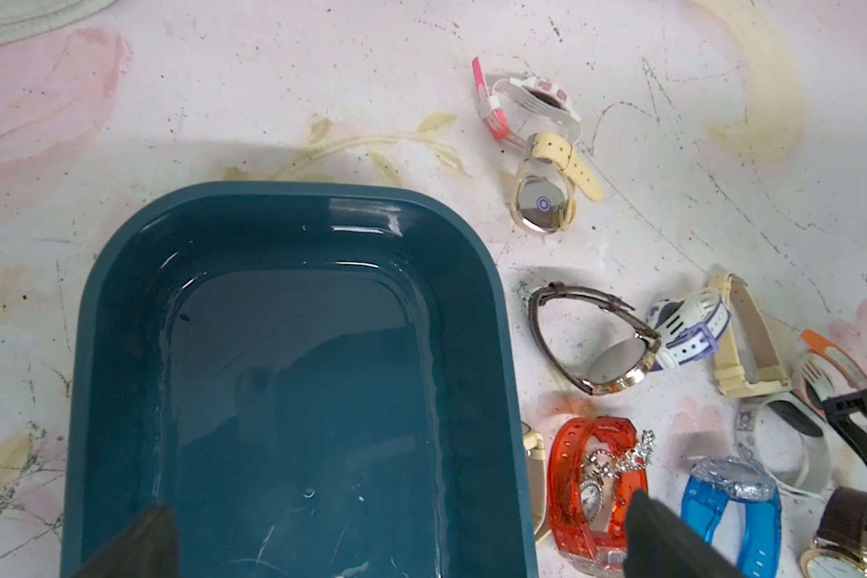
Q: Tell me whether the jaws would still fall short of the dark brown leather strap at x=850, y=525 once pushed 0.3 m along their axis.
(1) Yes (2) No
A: 2
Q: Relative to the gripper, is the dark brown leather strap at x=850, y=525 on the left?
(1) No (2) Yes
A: 1
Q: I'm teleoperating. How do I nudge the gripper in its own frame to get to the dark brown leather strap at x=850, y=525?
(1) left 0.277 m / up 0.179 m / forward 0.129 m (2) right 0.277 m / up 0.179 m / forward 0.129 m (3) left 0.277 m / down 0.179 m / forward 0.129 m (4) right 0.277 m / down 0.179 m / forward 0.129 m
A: 4
